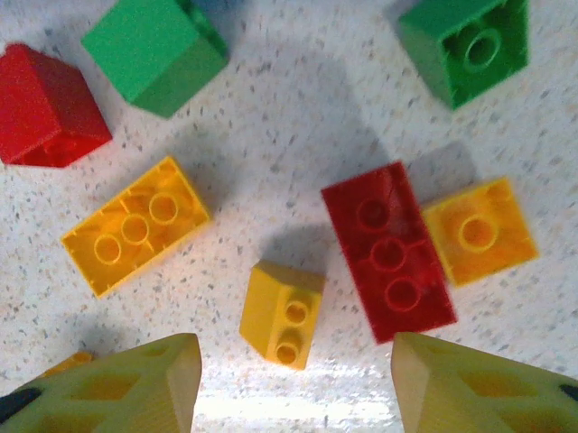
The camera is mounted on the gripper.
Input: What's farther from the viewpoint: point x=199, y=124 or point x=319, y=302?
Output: point x=199, y=124
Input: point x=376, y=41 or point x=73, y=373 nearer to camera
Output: point x=73, y=373
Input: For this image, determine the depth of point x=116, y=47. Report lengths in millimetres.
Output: approx. 131 millimeters
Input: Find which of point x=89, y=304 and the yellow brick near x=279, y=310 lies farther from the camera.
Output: point x=89, y=304
